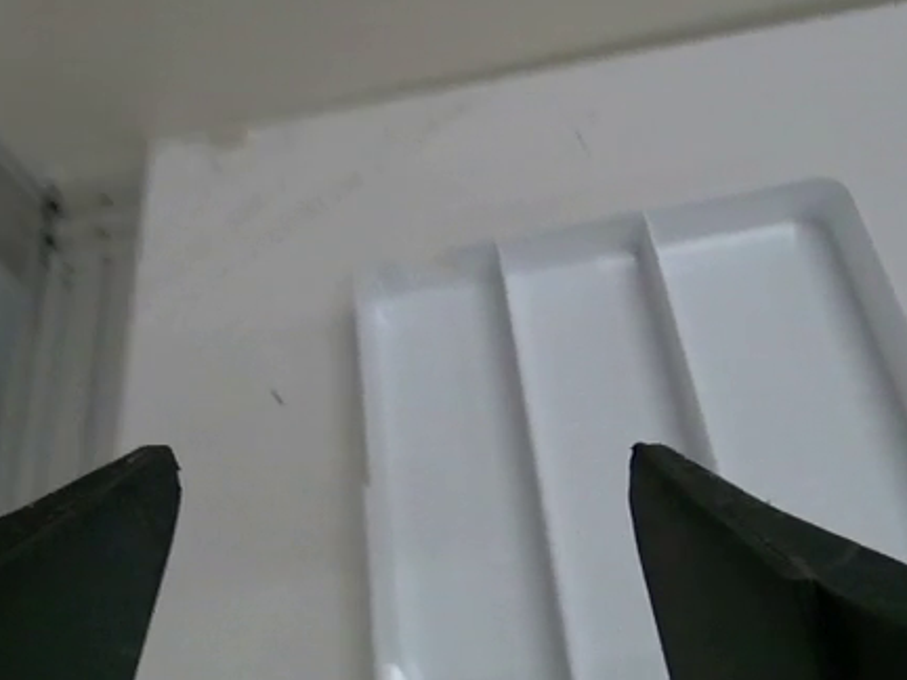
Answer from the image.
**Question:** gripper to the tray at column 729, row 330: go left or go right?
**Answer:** right

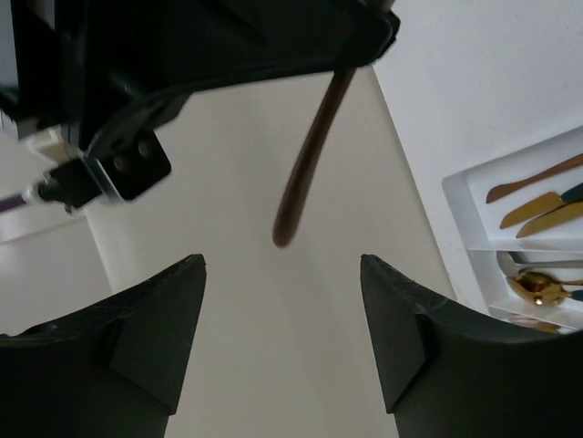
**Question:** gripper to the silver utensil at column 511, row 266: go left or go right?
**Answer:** right

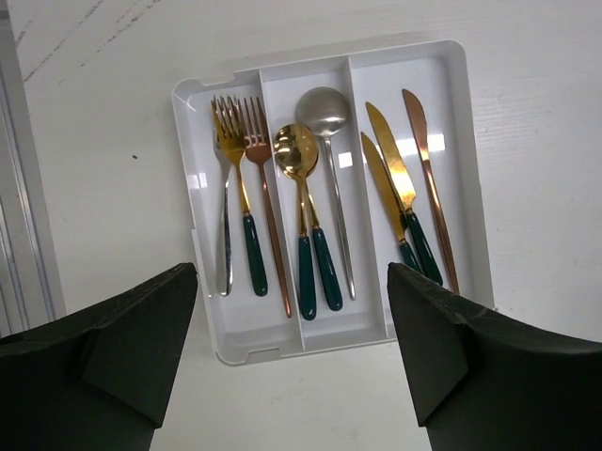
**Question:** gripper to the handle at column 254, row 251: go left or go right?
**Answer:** left

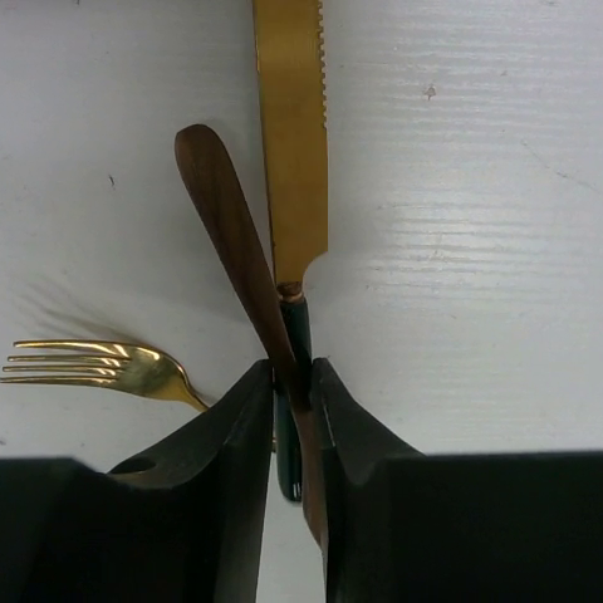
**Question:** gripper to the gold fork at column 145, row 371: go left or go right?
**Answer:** left

